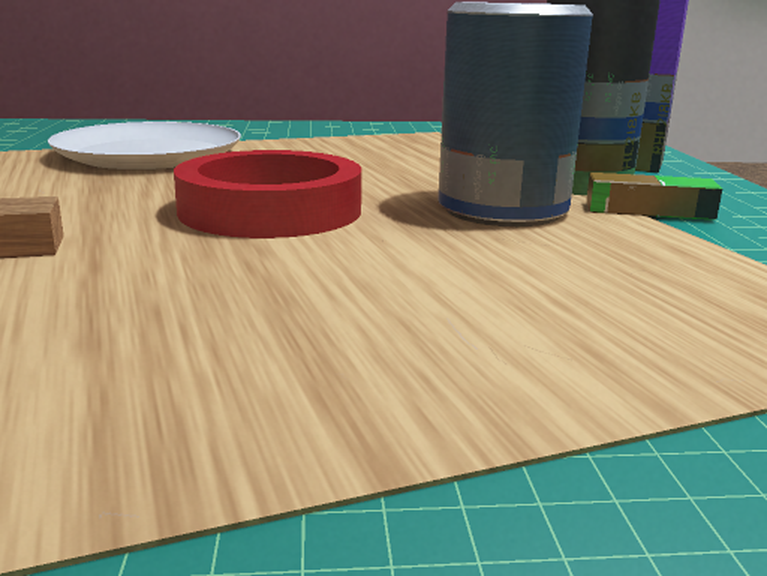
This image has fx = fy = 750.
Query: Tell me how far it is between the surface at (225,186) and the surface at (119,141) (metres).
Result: 0.26
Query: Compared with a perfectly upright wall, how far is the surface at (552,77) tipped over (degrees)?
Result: 0
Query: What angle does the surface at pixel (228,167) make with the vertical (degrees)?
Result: 0
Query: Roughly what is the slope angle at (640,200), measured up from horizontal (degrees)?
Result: 90
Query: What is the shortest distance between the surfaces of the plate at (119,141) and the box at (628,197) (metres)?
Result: 0.25
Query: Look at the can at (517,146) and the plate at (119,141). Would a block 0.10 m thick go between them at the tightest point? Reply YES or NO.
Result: YES.
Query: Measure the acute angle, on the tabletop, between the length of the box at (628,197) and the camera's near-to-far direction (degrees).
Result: 82
